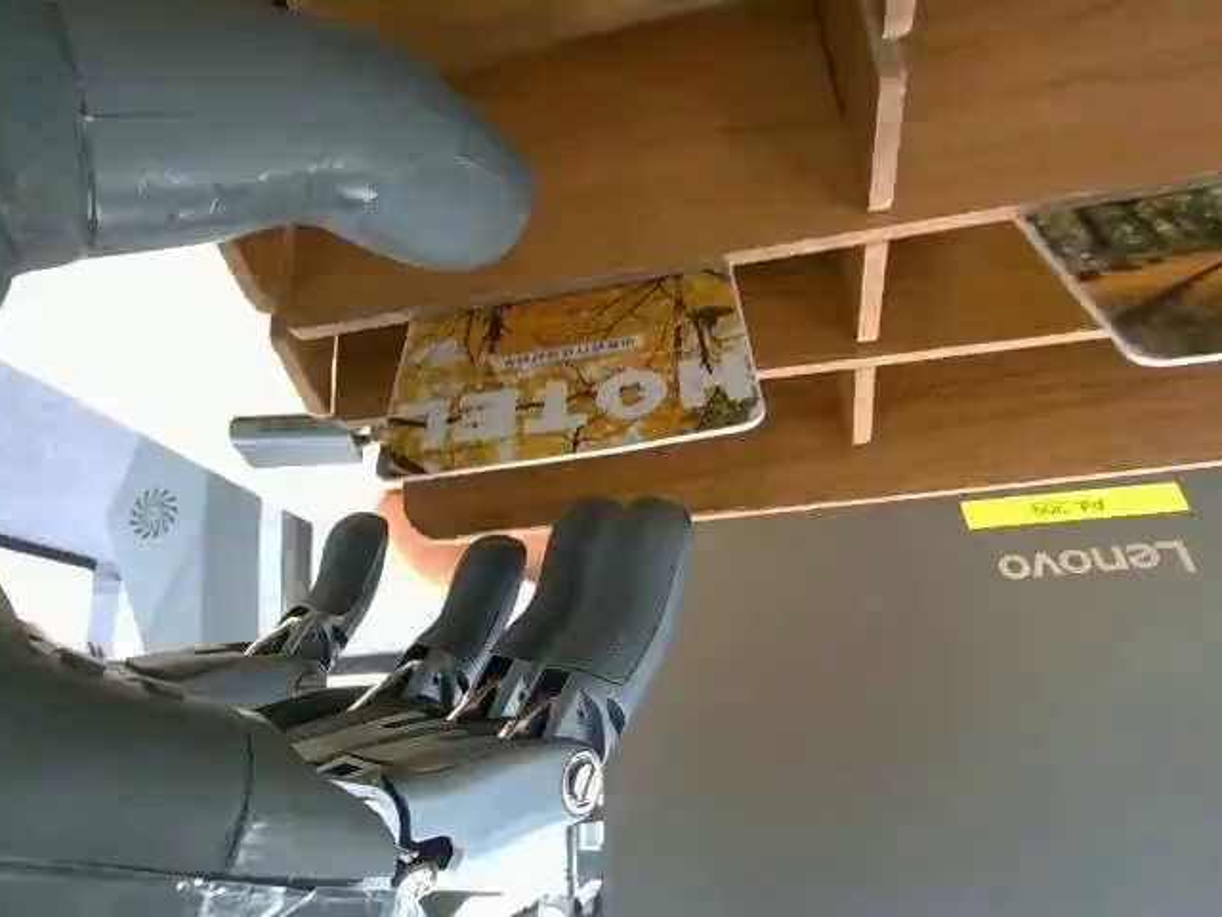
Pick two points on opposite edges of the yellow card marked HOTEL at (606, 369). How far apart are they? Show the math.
Real span ≈ 5.4 cm
Edge pixels: (388, 405), (748, 346)
Apparent span = √((748 - 388)² + (405 - 346)²) = 365 px
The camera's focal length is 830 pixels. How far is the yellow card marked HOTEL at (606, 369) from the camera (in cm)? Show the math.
Distance from the camera = focal length · real span / apparent span = 830 · 5.4 / 365 = 12.3 cm
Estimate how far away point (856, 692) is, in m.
0.285
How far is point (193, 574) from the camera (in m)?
1.806
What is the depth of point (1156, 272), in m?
0.105
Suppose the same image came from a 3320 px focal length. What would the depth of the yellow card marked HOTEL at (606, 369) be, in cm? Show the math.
Distance from the camera = focal length · real span / apparent span = 3320 · 5.4 / 365 = 49.1 cm
